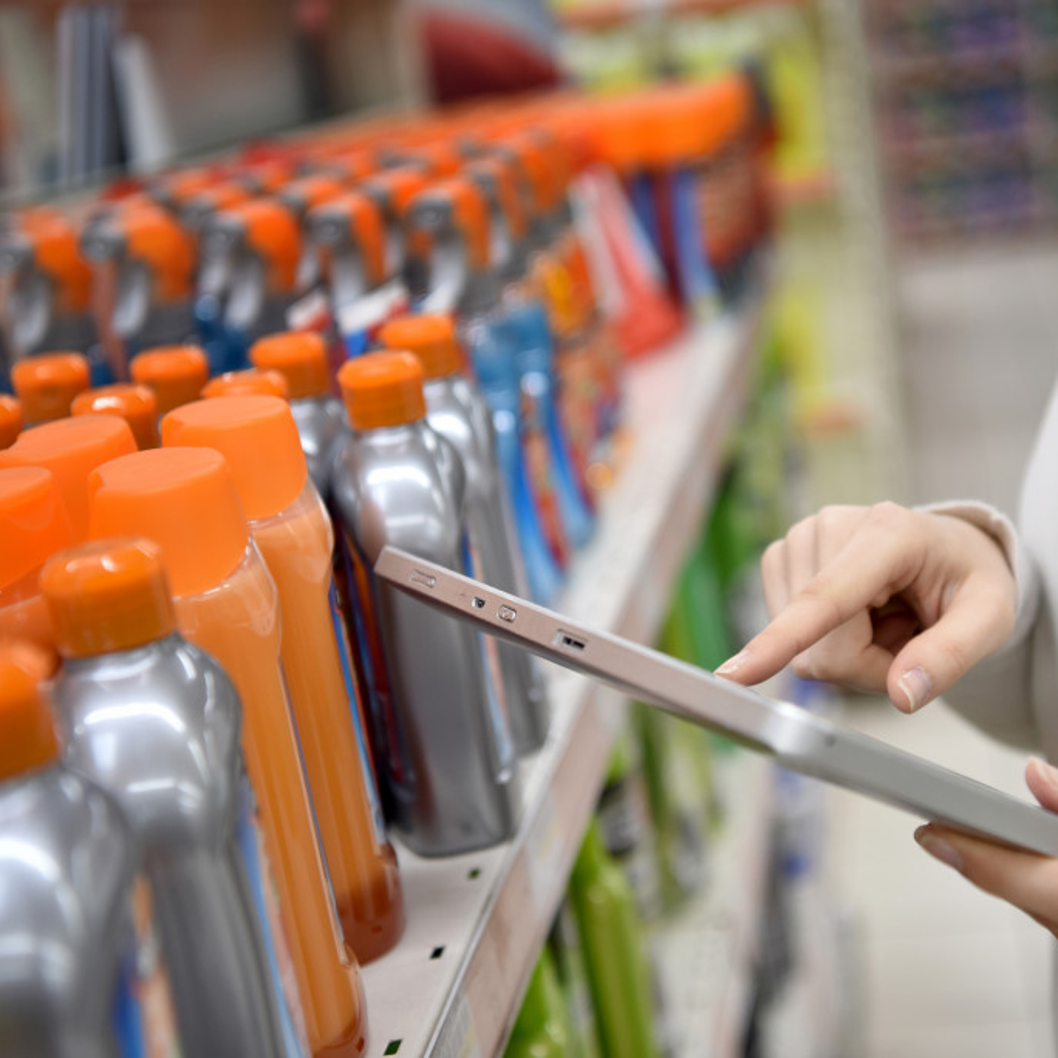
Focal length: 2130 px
The distance between the camera and the silver bottle at (424,648) comes out to 32.9 inches.
The estimated distance from the orange bottle cap at (174,512) to the silver bottle at (424,648) is 6.8 inches.
At its longest, the orange bottle cap at (174,512) measures roughly 2.1 inches.
